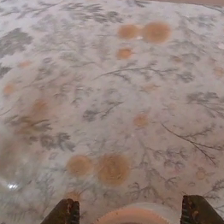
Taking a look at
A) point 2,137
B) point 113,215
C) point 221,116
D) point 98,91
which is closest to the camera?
point 113,215

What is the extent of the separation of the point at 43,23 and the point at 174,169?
304 millimetres

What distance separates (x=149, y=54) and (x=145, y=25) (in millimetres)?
53

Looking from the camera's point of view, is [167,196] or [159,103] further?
[159,103]

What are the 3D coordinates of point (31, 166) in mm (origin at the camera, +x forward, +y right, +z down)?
(399, -95, 64)

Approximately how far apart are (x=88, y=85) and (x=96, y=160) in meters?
0.107

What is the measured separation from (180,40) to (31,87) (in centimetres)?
21.3

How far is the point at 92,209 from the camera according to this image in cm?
35.9

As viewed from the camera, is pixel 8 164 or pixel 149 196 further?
pixel 8 164

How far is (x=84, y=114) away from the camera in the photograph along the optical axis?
1.374 ft

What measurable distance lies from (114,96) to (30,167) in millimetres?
134

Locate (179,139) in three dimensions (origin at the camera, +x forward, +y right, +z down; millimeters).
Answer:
(377, 76, 31)

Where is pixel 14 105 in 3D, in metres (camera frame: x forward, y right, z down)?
(0.448, -0.130, -0.009)

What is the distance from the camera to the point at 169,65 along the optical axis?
0.429 metres

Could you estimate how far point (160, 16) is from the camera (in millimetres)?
473

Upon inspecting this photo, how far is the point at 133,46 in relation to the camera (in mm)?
456

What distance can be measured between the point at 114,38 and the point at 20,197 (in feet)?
0.799

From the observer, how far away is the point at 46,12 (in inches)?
20.63

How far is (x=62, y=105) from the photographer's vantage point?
1.418 ft

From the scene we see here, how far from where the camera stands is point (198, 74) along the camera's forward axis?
41.4 centimetres

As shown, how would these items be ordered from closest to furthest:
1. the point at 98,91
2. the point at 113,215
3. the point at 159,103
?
the point at 113,215 → the point at 159,103 → the point at 98,91

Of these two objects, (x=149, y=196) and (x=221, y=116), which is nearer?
(x=149, y=196)

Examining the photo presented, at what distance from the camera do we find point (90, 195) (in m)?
0.367
